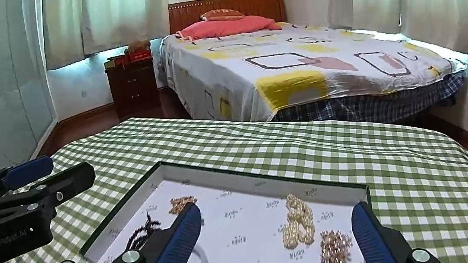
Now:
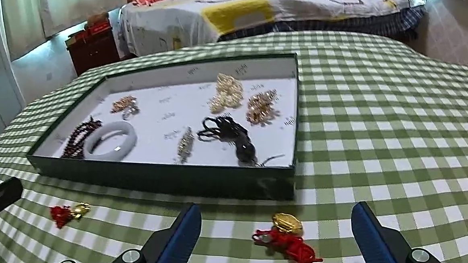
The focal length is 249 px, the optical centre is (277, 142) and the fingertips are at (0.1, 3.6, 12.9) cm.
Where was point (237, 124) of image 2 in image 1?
out of view
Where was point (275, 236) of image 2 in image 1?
out of view
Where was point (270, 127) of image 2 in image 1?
out of view
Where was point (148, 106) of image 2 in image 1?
[212, 218]
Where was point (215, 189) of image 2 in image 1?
out of view
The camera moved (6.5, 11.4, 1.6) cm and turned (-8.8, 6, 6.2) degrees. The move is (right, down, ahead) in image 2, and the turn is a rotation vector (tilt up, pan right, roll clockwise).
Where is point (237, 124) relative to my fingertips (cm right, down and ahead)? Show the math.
Match in image 1: out of view, so can't triangulate
Estimated depth ≈ 23.0 cm
Right of the camera = (x − centre x) × depth / focal length = (237 − 277) × 23.0 / 249 = -3.7 cm
Down from the camera = (y − centre y) × depth / focal length = (124 − 142) × 23.0 / 249 = -1.7 cm
From the fingertips = (right, down, depth) − fingertips = (-3.7, -1.7, 23.0) − (0.1, 3.6, 12.9) = (-3.8, -5.3, 10.1) cm
Between the fingers? no
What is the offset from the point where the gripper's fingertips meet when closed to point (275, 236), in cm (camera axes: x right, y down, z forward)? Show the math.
Match in image 1: out of view, so can't triangulate
Estimated depth ≈ 14.7 cm
Right of the camera ≈ -0.1 cm
Down from the camera ≈ 5.9 cm
From the fingertips = (right, down, depth) − fingertips = (-0.1, 5.9, 14.7) − (0.1, 3.6, 12.9) = (-0.2, 2.3, 1.8) cm
Between the fingers? no
